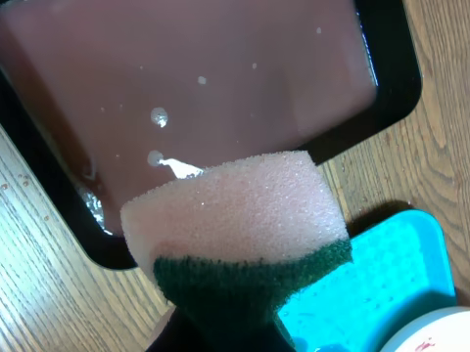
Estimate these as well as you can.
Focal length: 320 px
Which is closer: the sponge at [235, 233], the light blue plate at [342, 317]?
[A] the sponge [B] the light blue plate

A

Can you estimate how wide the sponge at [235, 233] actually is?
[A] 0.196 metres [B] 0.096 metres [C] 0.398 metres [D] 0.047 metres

D

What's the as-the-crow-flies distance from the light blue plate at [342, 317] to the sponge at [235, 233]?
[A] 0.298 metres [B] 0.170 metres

A

